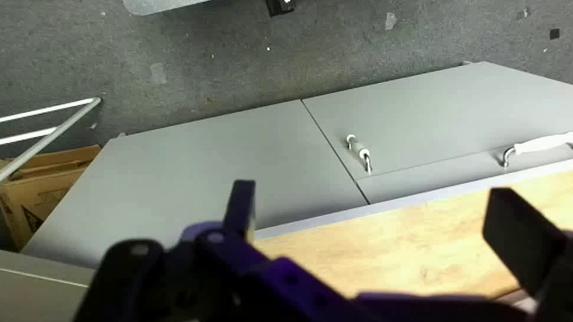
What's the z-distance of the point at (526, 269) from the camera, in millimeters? 134 millimeters
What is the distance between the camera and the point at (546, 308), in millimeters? 85 millimeters
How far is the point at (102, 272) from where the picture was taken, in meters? 0.099 meters
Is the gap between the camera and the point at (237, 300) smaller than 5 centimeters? no
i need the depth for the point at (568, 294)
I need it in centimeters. 8.9 centimeters
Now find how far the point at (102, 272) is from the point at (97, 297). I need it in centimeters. 0.9 centimeters
